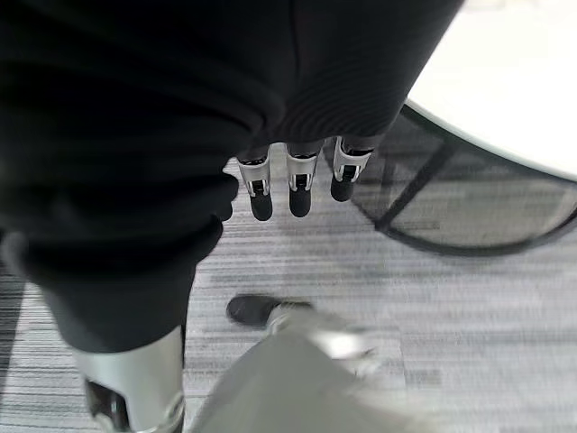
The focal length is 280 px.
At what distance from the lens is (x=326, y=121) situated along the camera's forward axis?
3.46 inches

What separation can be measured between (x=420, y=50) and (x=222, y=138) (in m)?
0.05

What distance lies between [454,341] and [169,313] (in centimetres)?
66.5

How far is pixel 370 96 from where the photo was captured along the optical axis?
0.08 meters

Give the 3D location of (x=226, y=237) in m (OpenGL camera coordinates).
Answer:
(-0.112, -0.017, -0.661)

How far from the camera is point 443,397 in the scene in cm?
56.3

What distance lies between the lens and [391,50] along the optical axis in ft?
0.21

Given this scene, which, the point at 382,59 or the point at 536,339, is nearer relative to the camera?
the point at 382,59

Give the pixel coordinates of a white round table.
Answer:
(504, 81)

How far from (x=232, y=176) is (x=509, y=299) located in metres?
0.71

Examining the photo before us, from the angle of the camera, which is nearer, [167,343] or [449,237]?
[167,343]

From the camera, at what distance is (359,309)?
60.3 cm

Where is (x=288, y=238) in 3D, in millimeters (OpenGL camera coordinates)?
(30, -19, -643)

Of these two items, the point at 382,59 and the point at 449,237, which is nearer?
the point at 382,59

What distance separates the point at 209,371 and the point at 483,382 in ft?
1.82

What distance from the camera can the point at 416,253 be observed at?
0.61m

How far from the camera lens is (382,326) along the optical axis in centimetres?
59.4

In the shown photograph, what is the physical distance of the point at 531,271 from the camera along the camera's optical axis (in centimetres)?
58.0
